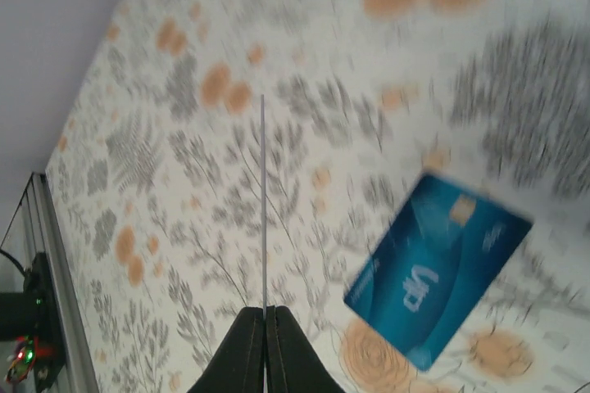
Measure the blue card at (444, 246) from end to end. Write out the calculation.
Real size ≈ 8.4 cm
Opposite edges: (381, 334), (481, 195)
Size in pixels = √((481 - 381)² + (334 - 195)²) = 171 px
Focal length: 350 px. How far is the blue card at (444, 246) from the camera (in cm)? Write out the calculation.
Depth = focal length · real size / size in pixels = 350 · 8.4 / 171 = 17.2 cm
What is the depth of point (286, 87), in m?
0.26
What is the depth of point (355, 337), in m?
0.19
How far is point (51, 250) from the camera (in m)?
0.53
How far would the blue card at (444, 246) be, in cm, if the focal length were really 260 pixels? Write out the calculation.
Depth = focal length · real size / size in pixels = 260 · 8.4 / 171 = 12.8 cm
